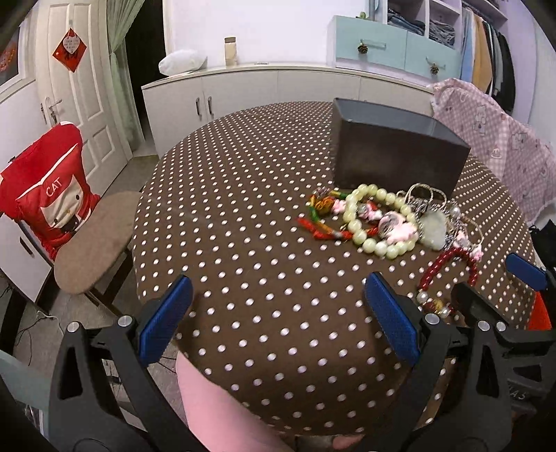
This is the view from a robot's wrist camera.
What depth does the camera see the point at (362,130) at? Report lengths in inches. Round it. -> ~6 in
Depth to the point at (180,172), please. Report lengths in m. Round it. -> ~0.23 m
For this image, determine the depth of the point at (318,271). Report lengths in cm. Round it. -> ~13 cm
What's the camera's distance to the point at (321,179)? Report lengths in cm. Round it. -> ~21 cm
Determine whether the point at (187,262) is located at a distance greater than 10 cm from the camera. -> Yes
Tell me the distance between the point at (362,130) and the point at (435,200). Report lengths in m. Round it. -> ~0.12 m
